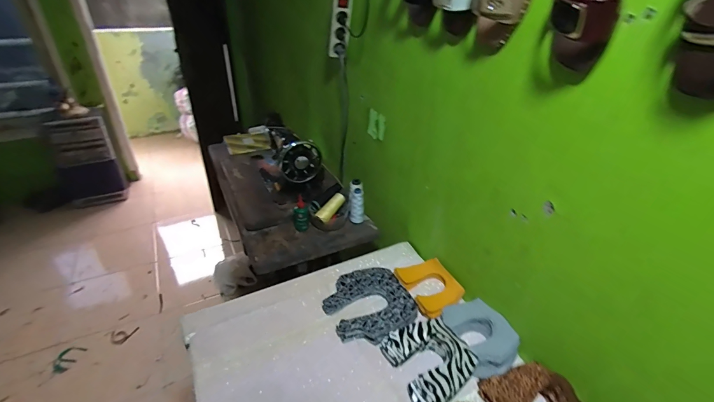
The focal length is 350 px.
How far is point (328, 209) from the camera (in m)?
1.090
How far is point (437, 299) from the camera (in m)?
0.865
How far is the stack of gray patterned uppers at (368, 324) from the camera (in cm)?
83.7
